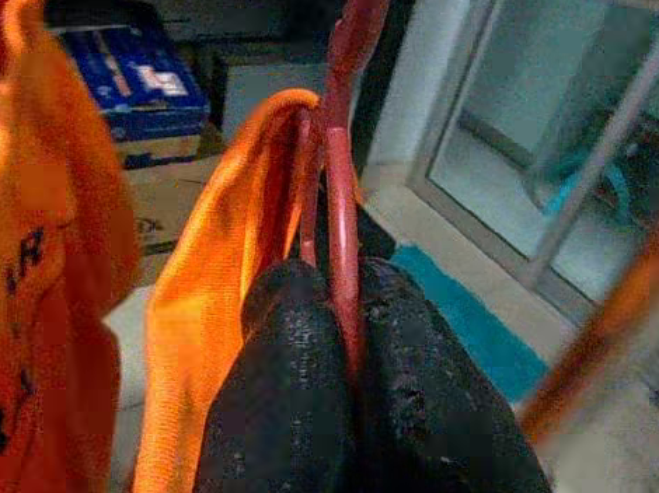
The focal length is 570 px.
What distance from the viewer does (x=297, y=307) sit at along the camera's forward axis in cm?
7.4

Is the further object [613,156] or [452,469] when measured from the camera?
[613,156]

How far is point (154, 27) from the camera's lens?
3.553ft

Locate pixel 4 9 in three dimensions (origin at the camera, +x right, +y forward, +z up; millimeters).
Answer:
(-120, 200, 88)

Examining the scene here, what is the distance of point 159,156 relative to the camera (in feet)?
3.382

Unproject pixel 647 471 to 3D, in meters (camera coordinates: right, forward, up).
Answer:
(0.590, 1.117, -0.419)

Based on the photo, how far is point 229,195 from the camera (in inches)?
6.51

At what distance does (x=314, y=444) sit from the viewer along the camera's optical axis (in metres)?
0.059

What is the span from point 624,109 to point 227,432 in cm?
127.0

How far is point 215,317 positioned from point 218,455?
0.102 meters

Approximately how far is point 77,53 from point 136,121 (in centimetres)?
16.7

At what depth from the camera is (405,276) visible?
85 mm

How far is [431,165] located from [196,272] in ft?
4.838

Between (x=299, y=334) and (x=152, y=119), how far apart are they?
981 millimetres

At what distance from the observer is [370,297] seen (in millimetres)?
78

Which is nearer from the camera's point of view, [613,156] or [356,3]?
[356,3]

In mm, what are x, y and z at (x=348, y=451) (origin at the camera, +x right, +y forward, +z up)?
(2, 61, -22)

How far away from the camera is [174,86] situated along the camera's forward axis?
3.289 feet

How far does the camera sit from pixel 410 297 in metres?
0.078

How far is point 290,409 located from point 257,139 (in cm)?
11.7
